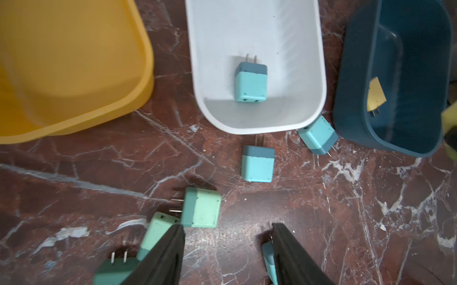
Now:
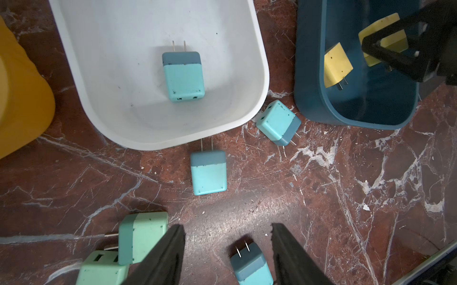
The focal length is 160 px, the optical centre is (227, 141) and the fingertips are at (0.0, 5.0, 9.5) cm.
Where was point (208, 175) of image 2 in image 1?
[259, 166]
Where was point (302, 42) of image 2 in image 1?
[346, 71]
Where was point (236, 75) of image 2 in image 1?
[291, 89]
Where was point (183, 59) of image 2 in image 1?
[255, 69]
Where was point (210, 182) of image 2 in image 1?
[259, 172]
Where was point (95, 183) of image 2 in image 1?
[167, 155]
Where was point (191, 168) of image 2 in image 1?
[247, 158]
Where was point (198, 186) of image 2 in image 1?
[250, 173]
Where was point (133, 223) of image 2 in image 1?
[197, 192]
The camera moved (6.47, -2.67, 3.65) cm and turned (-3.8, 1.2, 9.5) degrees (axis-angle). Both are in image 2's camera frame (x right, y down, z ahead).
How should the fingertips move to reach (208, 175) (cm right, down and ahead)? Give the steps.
In image 1: (259, 166)
Lens distortion: small
With the camera's turn undone = (259, 166) rotated by (3.8, -1.2, -9.5) degrees = (258, 150)
Disparity in x = 258 − 208 = 50 px
Pixels from centre = 258 − 227 = 31 px
Depth = (focal length × move right − pixels from centre × move ahead) / disparity = (160 × 6.47 − 31 × 3.65) / 50 = (1035.2 − 113.15) / 50 = 922.05 / 50 = 18.4 cm
Right of the camera ≈ -2.2 cm
Down from the camera ≈ 3.7 cm
Offset = (right, down, depth) − fingertips = (-2.2, 3.7, 18.4) − (0.0, 5.0, 9.5) = (-2.2, -1.3, 8.9) cm
Between the fingers? no
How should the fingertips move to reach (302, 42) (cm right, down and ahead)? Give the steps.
In image 1: (346, 71)
Lens distortion: small
With the camera's turn undone = (346, 71) rotated by (3.8, -1.2, -9.5) degrees = (331, 40)
Disparity in x = 331 − 302 = 29 px
Pixels from centre = 331 − 227 = 104 px
Depth = (focal length × move right − pixels from centre × move ahead) / disparity = (160 × 6.47 − 104 × 3.65) / 29 = (1035.2 − 379.6) / 29 = 655.6 / 29 = 22.6 cm
Right of the camera ≈ 10.6 cm
Down from the camera ≈ -13.1 cm
Offset = (right, down, depth) − fingertips = (10.6, -13.1, 22.6) − (0.0, 5.0, 9.5) = (10.6, -18.1, 13.1) cm
Between the fingers? no
